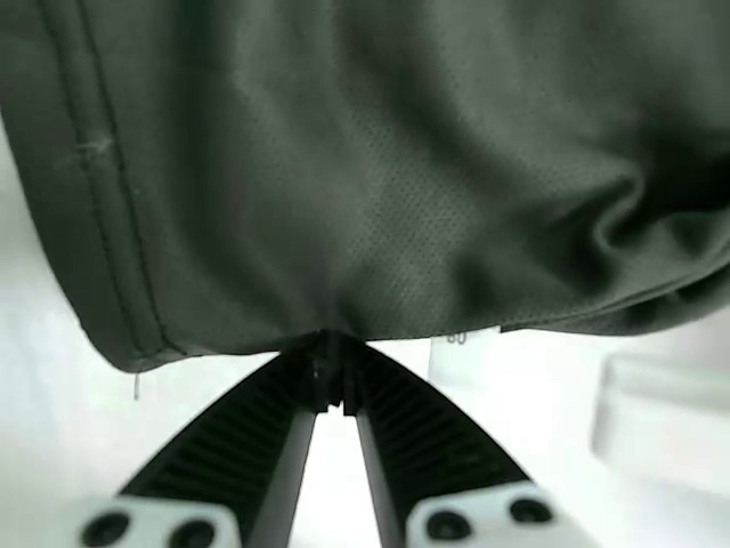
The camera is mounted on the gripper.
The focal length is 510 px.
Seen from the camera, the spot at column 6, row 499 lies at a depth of 0.168 m.
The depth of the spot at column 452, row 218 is 0.114 m.
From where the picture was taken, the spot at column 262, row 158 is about 0.103 m away.
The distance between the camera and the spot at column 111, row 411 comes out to 0.152 m.
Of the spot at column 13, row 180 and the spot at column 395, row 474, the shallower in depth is the spot at column 395, row 474.
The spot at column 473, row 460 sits 0.087 m from the camera.
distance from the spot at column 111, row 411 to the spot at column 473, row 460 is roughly 0.114 m
